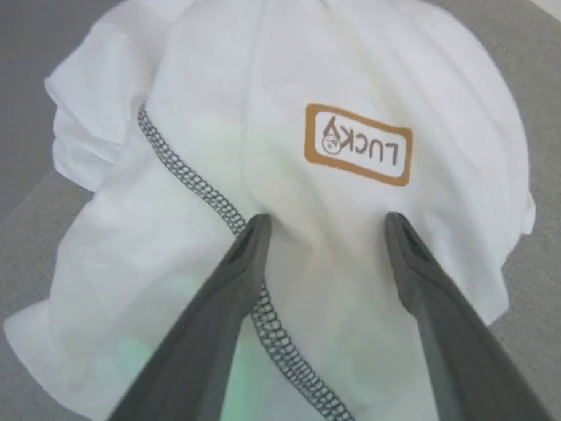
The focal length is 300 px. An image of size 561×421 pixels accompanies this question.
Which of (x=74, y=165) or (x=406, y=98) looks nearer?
(x=406, y=98)

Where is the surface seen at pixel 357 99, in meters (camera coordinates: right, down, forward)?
(0.031, -0.044, 0.116)

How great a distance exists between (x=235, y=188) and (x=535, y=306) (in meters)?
0.183

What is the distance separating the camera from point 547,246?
167mm

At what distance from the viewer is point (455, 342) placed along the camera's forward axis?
63 millimetres

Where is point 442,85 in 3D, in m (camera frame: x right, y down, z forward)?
(0.068, -0.053, 0.117)

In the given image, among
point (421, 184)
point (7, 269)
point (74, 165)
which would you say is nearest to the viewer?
point (421, 184)

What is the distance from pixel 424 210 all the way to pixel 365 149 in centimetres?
3.3

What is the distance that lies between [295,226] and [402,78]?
2.88 inches

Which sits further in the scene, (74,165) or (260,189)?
(74,165)

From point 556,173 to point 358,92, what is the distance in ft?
0.550

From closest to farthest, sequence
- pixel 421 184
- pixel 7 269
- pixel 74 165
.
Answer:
pixel 421 184, pixel 74 165, pixel 7 269

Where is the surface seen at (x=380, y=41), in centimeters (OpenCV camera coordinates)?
(4.2, -7.1, 12.0)

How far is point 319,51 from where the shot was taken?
0.121m

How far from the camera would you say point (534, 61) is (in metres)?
0.205

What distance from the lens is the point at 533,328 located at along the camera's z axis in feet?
0.513

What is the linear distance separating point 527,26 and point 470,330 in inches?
11.18

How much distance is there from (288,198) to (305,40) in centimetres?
6.6

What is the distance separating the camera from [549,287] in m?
0.161

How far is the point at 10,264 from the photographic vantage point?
0.220 m

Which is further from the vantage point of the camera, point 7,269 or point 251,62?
point 7,269

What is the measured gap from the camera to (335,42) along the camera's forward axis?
12.3cm

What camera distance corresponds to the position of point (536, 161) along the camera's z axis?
18.1 cm
